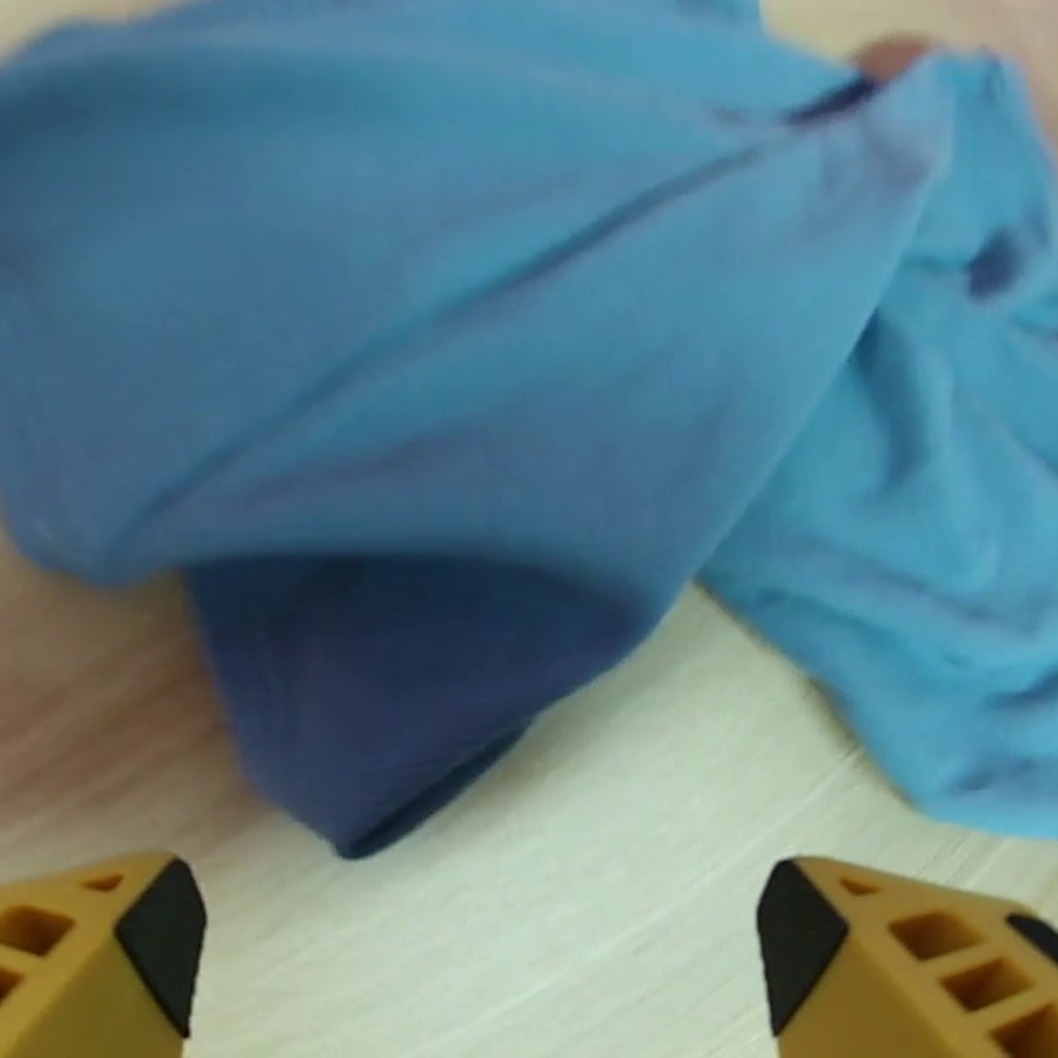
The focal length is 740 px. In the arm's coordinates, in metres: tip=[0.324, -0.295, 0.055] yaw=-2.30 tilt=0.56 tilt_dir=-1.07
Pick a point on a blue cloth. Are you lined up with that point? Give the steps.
Blue cloth: at (444, 328)
Spot straight below the gripper: (433, 805)
Error right in the image ≈ 0.002 m
Error up in the image ≈ 0.091 m
Image right, in the arm's axes = (cos(yaw), sin(yaw)) = (cos(-2.30), sin(-2.30)) = (-0.666, -0.746)
Image up, in the arm's axes = (-sin(yaw), cos(yaw)) = (0.746, -0.666)
Move = error right * image right + error up * image up = 0.002 * (-0.666, -0.746) + 0.091 * (0.746, -0.666) = (0.067, -0.062) m
Goal = tip + move = (0.324, -0.295) + (0.067, -0.062) = (0.391, -0.357) m
Distance to move = sqrt(0.067^2 + (-0.062)^2) = 0.091 m
Lined up (within 0.02 m)? 0.091 >= 0.02, so no
